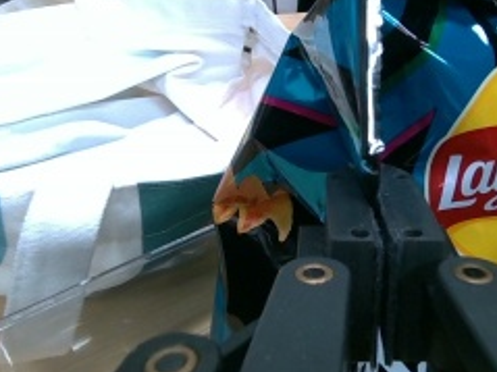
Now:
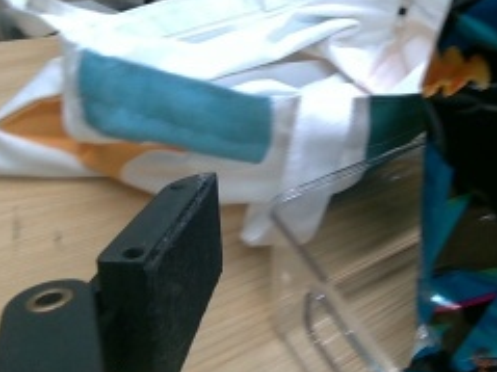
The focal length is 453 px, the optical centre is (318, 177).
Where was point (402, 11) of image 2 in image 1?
[247, 49]
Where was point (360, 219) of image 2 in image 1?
[172, 294]
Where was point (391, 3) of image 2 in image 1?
[237, 38]
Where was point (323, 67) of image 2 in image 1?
[163, 105]
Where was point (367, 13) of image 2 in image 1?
[209, 49]
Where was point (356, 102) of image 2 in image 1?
[118, 193]
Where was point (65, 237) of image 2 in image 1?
out of view
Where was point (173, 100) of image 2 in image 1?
out of view
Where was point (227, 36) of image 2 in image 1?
[40, 70]
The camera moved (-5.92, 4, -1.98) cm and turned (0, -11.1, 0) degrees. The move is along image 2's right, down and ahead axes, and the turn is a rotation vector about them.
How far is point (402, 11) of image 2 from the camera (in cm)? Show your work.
In image 1: (247, 49)
Lens distortion: small
Corrected for the turn = (247, 49) rotated by (0, 11.1, 0) degrees = (335, 50)
Parallax in x = 335 - 402 = -67 px
Pixels from centre = 335 - 318 = 17 px
Depth = (focal length * move right - pixels from centre * move ahead) / parallax = (453 * (-5.92) - 17 * (-1.98)) / (-67) = (-2681.76 - (-33.66)) / (-67) = -2648.1 / (-67) = 39.5 cm
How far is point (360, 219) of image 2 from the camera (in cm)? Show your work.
In image 1: (172, 294)
Lens distortion: small
Corrected for the turn = (172, 294) rotated by (0, 11.1, 0) degrees = (264, 289)
Parallax in x = 264 - 360 = -96 px
Pixels from centre = 264 - 318 = -54 px
Depth = (focal length * move right - pixels from centre * move ahead) / parallax = (453 * (-5.92) - (-54) * (-1.98)) / (-96) = (-2681.76 - 106.92) / (-96) = -2788.68 / (-96) = 29.0 cm
